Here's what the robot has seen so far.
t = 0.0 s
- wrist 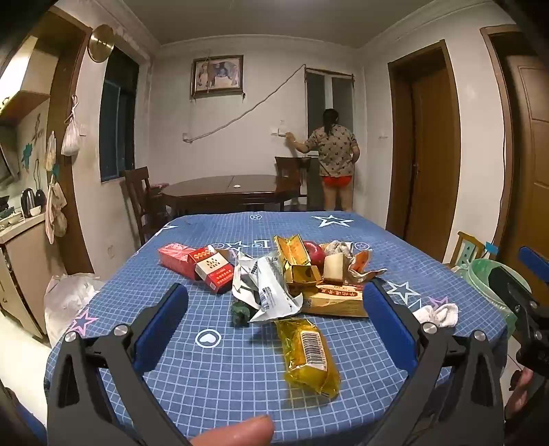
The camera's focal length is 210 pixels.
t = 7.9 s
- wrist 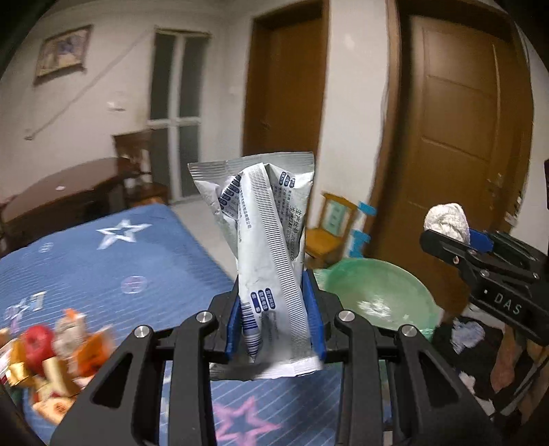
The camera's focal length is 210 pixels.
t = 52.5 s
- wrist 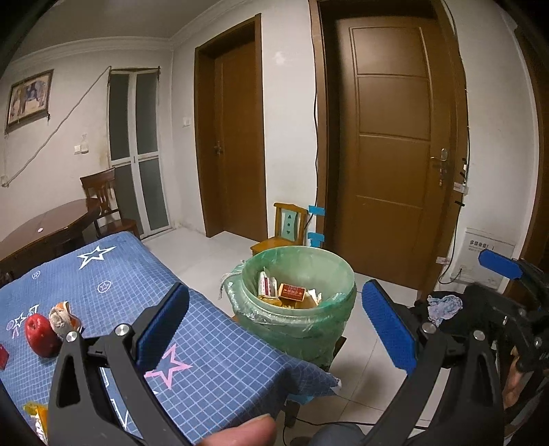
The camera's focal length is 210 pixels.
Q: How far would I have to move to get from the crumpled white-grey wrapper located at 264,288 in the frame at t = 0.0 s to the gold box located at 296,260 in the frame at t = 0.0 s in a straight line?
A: roughly 72 millimetres
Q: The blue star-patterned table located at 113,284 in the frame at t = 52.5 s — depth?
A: roughly 348 millimetres
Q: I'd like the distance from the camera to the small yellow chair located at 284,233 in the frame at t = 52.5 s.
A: roughly 1590 millimetres
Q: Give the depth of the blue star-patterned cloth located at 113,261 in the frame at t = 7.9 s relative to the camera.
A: roughly 329 millimetres
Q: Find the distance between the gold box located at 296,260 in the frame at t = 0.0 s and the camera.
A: roughly 320 millimetres
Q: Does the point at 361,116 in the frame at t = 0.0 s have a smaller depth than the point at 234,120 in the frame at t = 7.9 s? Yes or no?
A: no
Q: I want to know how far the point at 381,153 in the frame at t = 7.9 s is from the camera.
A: roughly 1080 millimetres
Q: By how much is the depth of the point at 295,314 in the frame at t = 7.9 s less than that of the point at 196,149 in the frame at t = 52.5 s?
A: 1860 millimetres
